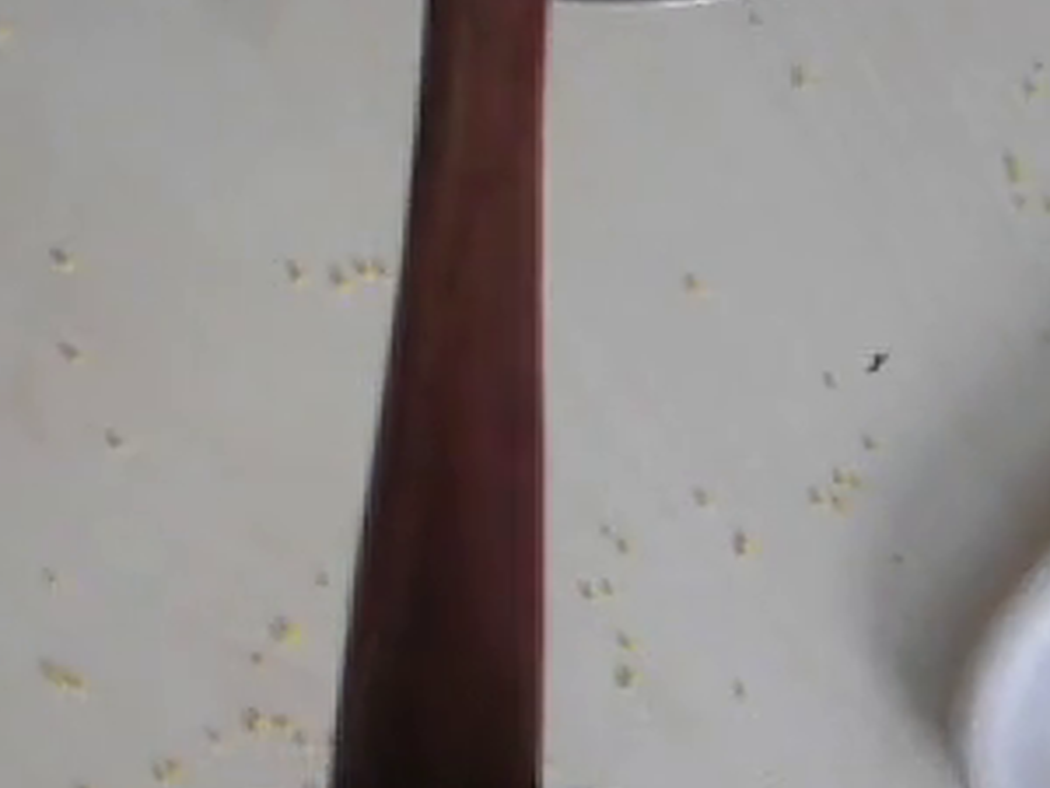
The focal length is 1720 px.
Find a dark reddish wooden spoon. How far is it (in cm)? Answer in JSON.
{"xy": [435, 768], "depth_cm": 10.7}
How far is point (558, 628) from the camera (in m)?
0.26
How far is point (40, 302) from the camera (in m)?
0.23
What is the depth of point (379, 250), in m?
0.24
